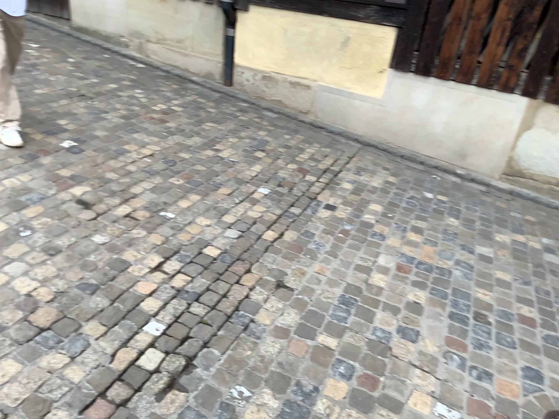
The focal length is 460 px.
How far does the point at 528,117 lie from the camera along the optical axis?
3695mm

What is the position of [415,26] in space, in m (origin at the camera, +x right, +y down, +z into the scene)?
(1.18, -1.54, 3.89)

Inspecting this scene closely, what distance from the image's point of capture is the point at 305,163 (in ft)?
12.0

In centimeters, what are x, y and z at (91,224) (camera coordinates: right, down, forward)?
(-94, 8, 238)

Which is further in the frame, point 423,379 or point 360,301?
point 360,301

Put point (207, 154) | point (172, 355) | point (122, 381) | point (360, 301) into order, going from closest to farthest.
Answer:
point (122, 381) < point (172, 355) < point (360, 301) < point (207, 154)

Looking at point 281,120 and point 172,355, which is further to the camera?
point 281,120

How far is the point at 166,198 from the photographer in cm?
277

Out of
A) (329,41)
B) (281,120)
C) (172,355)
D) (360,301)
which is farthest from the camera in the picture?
(281,120)

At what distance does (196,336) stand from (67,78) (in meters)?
3.53

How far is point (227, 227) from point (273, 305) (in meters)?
0.67

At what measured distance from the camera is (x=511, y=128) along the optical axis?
3775 millimetres

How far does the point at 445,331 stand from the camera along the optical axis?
2129 mm

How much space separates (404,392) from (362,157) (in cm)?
254

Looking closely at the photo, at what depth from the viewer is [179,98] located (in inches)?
179

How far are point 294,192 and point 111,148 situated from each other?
1309 mm

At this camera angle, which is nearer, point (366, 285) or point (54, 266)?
point (54, 266)

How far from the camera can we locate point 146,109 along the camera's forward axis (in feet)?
13.4

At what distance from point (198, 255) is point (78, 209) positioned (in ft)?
2.35

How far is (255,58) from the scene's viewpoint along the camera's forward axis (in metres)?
4.72

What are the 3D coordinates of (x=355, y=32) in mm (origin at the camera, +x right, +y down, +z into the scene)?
(719, -1573, 4113)

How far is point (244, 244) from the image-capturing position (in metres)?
2.50

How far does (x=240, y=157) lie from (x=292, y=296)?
5.24ft
